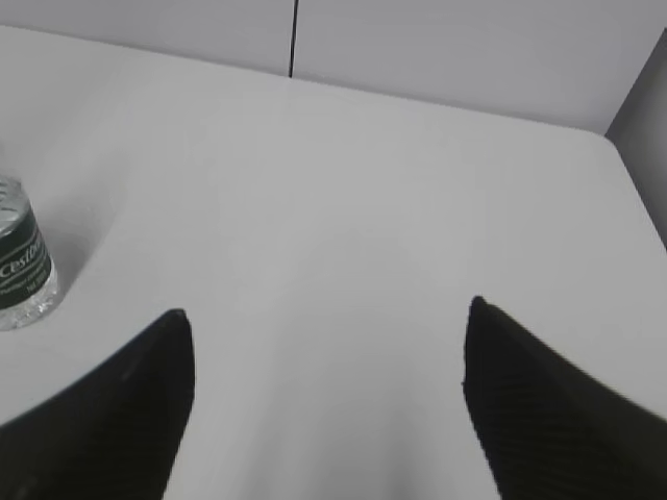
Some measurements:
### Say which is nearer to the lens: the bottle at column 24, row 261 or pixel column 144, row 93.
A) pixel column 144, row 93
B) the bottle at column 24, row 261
B

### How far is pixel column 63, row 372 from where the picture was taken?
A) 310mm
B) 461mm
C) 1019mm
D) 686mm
A

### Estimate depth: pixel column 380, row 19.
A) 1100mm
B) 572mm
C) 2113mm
B

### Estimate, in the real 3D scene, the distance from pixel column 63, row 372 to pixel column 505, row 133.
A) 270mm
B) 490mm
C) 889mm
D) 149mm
B

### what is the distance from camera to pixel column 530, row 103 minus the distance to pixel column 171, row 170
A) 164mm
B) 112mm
A

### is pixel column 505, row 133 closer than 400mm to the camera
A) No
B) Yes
A

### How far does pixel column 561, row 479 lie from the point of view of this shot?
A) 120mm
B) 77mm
B

